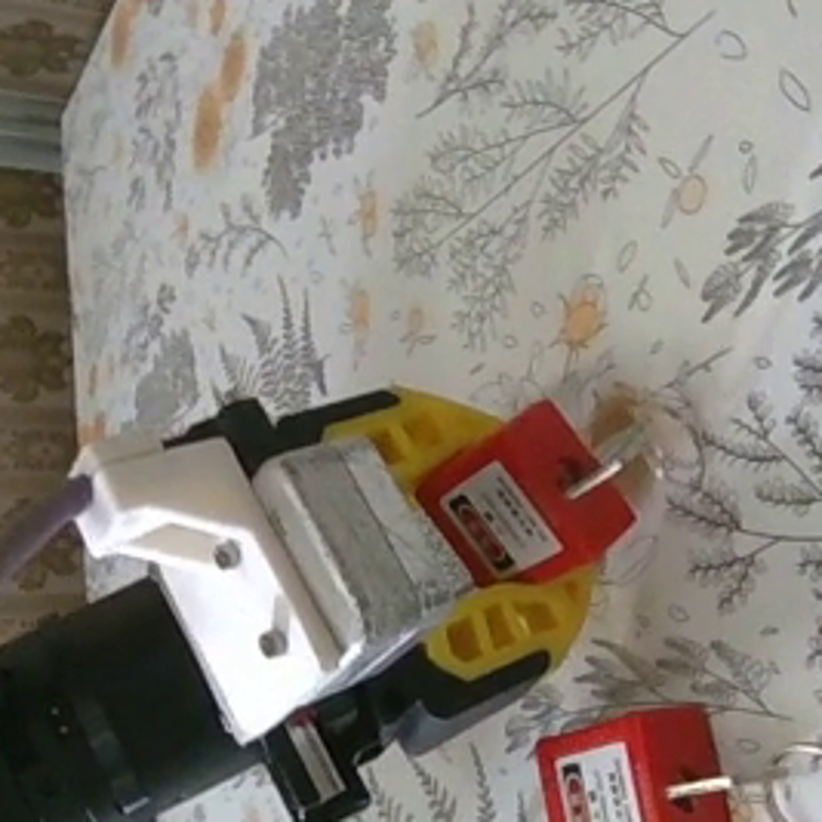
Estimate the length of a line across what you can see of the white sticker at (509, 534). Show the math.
True size ≈ 2.6 cm
Edges: (469, 480), (531, 564)
Size in pixels = √((531 − 469)² + (564 − 480)²) = 104 px
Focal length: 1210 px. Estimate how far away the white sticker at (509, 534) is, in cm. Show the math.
Distance from the camera = focal length × true size ÷ size in pixels = 1210 × 2.6 ÷ 104 = 30.2 cm
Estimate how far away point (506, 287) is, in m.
0.362
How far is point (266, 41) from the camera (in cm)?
52.6
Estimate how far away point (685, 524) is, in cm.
29.4
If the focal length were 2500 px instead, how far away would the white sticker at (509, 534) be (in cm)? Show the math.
Distance from the camera = focal length × true size ÷ size in pixels = 2500 × 2.6 ÷ 104 = 62.5 cm
